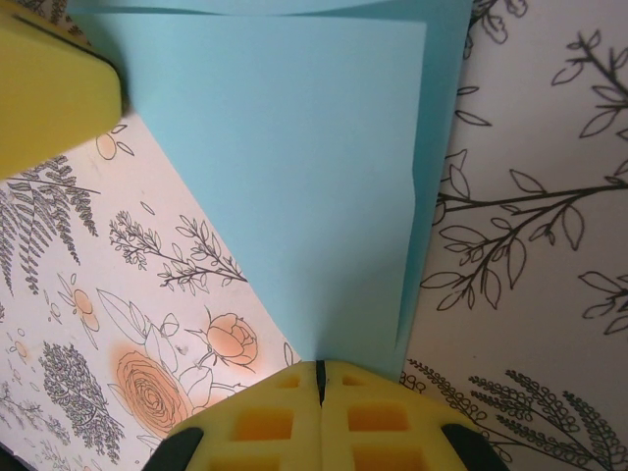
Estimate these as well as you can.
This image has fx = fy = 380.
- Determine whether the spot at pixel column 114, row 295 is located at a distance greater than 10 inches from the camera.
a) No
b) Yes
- a)
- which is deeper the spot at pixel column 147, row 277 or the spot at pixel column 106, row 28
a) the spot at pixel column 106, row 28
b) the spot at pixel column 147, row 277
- b)
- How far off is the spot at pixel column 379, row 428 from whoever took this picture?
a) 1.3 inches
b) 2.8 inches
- b)
